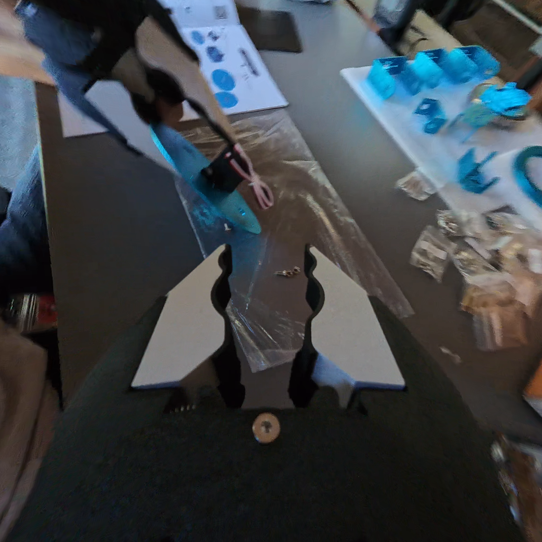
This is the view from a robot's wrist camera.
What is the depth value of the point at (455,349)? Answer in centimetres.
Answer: Somewhere near 22.0 cm.
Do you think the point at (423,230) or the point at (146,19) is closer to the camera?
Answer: The point at (146,19), by the look of it.
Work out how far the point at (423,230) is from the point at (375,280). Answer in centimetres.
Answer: That's roughly 9.9 cm.
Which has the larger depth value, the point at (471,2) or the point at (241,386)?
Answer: I think the point at (471,2).
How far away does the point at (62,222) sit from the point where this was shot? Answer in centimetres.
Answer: I'd estimate 22.6 cm.
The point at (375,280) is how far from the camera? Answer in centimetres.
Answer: Roughly 24.0 cm.
